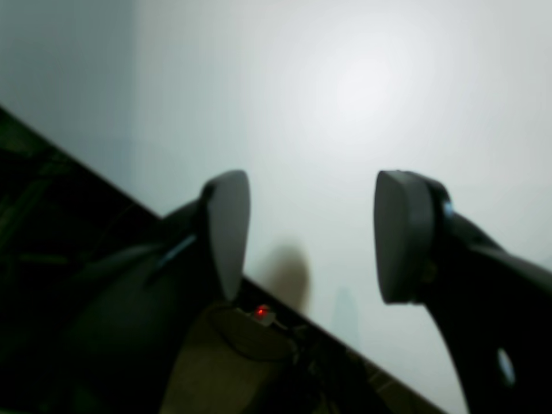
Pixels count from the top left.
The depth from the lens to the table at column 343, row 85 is 17.4 centimetres.
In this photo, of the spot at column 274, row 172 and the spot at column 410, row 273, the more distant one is the spot at column 274, row 172.
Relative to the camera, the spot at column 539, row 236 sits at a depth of 17.3 centimetres.
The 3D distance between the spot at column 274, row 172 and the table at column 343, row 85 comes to 6.4 centimetres.
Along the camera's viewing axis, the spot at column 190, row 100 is 16.9 centimetres out.
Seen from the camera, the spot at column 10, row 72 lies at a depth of 16.6 centimetres.
